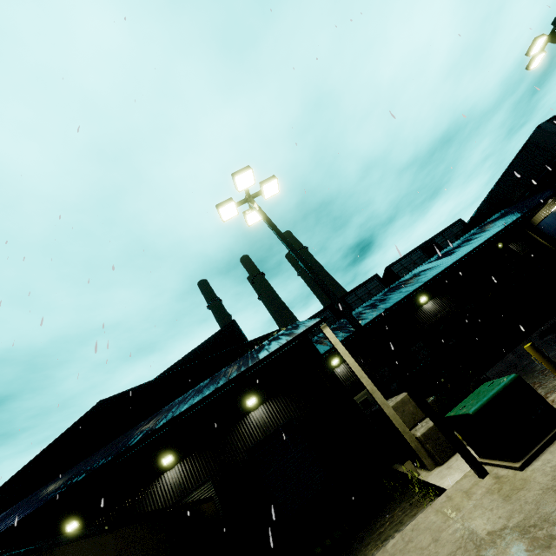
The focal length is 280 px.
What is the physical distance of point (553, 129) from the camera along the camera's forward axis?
69.5 ft

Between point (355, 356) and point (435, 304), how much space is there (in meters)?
8.20

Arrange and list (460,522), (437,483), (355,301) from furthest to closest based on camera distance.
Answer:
(355,301)
(437,483)
(460,522)

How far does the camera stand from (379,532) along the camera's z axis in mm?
8477

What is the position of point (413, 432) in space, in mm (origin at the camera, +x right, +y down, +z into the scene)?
(4417, 5010, 9031)

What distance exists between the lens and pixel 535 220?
83.1 feet

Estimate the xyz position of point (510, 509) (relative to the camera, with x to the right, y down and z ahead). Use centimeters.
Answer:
(357, 355, 427)

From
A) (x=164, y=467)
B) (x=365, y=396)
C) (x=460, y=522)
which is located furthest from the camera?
(x=365, y=396)

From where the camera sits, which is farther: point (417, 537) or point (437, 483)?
point (437, 483)

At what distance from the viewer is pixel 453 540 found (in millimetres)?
4512

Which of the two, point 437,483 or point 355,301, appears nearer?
point 437,483

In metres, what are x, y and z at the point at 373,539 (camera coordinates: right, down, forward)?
(2.86, 7.77, 8.27)

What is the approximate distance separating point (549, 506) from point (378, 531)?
6.72 metres

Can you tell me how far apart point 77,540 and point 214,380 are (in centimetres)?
756

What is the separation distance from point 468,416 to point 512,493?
1.27m

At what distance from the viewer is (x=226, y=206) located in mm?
9664

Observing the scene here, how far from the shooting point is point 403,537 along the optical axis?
559 centimetres

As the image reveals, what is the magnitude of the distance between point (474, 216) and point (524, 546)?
3404cm

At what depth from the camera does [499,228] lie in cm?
1939

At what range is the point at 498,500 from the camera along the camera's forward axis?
4.64 metres

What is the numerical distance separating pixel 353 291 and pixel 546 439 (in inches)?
903

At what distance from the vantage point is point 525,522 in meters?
3.85

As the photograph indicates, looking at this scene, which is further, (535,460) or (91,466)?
(91,466)
